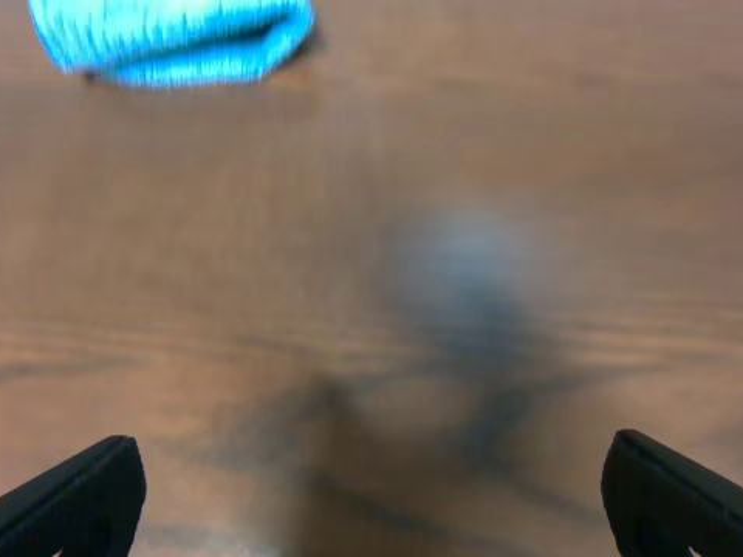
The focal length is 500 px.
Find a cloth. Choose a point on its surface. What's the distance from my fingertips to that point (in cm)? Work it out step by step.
Where the fingertips would meet: at (360, 457), depth ≈ 9.5 cm
Cloth: at (149, 44), depth ≈ 28.5 cm
Ahead = object depth - fingertip depth = 28.5 - 9.5 = 19.0 cm
Right of the fingertips ≈ -12.2 cm
Down from the fingertips ≈ -16.8 cm
Total distance = √(ahead² + right² + down²) = √(19.0² + (-12.2)² + (-16.8)²) = 28.1 cm
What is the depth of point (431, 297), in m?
0.24
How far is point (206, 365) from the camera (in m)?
0.23
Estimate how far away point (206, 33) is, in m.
0.29
